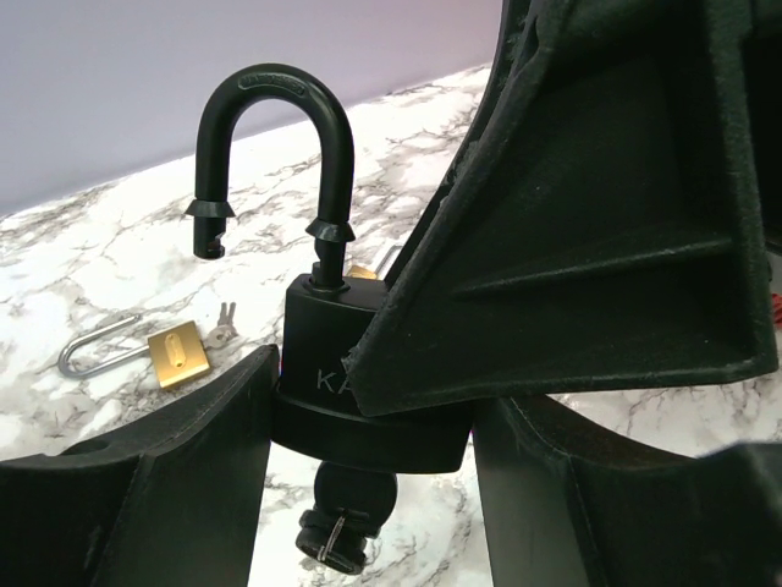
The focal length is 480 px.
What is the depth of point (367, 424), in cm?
12.6
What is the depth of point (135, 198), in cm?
55.8
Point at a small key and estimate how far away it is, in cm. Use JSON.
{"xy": [224, 330], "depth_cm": 47.0}
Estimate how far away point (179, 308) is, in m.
0.483
